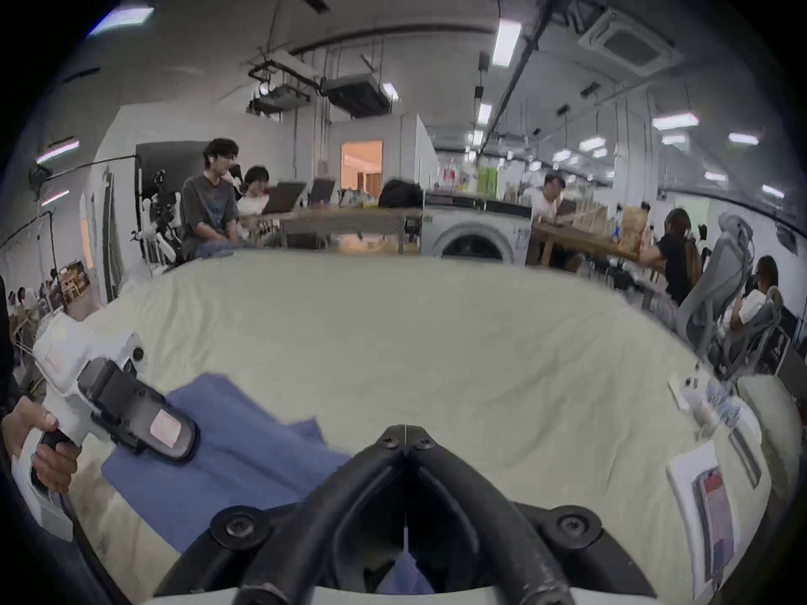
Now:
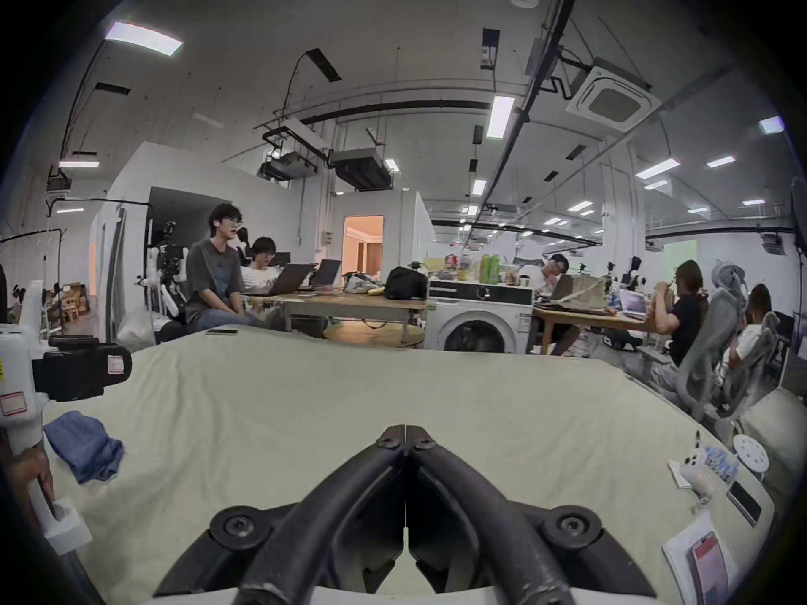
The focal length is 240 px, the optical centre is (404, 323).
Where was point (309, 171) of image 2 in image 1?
[301, 101]
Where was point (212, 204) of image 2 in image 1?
[203, 146]
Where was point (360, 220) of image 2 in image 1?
[358, 146]
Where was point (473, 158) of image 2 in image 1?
[478, 84]
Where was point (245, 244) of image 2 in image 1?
[238, 181]
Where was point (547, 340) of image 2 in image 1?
[546, 259]
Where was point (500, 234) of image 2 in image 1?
[508, 165]
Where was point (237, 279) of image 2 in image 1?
[232, 209]
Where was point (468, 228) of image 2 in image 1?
[473, 156]
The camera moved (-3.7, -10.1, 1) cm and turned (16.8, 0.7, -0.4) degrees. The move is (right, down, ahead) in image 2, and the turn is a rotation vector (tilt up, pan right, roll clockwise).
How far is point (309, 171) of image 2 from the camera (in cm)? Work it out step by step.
Same point in image 1: (301, 101)
Lens distortion: too large to triangulate
Depth ≈ 485.8 cm
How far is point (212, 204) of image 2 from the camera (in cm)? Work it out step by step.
Same point in image 1: (203, 146)
Lens distortion: too large to triangulate
Depth ≈ 342.4 cm
